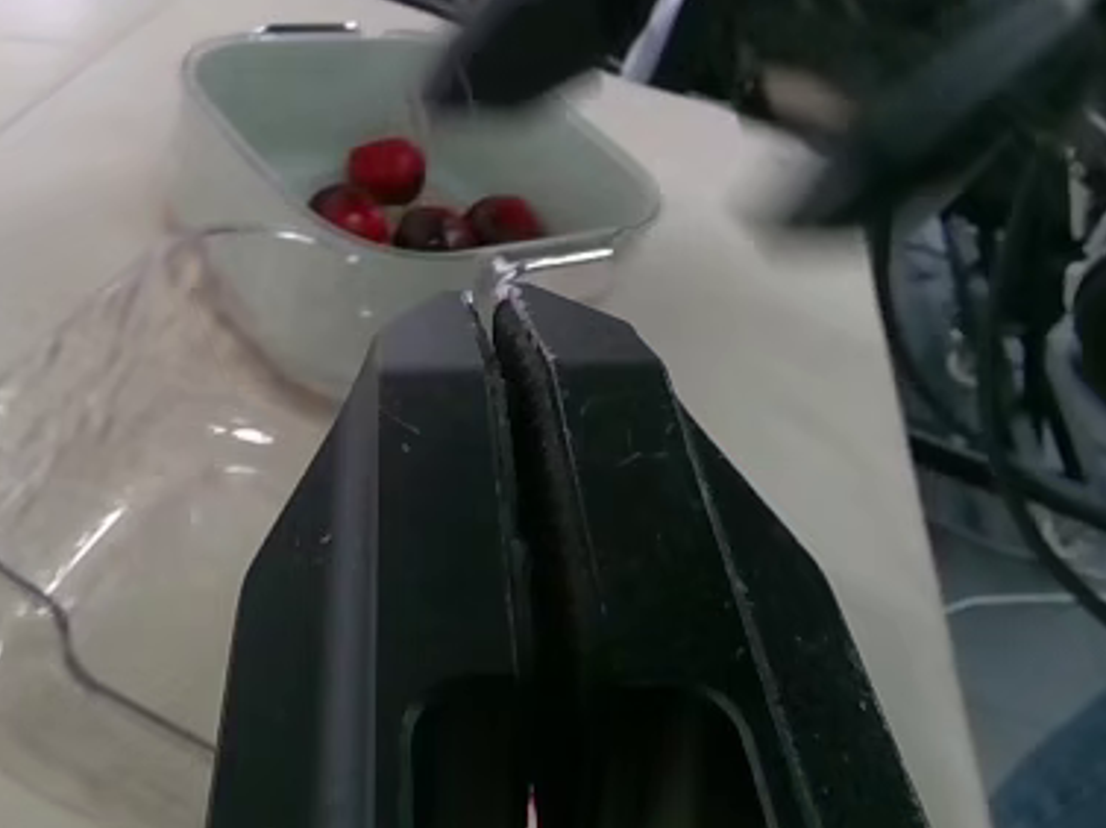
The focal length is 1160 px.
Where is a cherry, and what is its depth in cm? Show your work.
Location: (388, 165)
Opposite edges: (347, 171), (423, 171)
Apparent size = 423 - 347 = 76 px
True size ~ 3.0 cm
Distance from the camera = focal length * true size / apparent size = 1160 * 3.0 / 76 = 45.8 cm
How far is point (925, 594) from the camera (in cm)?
37.2
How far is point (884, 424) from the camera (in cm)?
45.7
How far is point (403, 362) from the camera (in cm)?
7.7
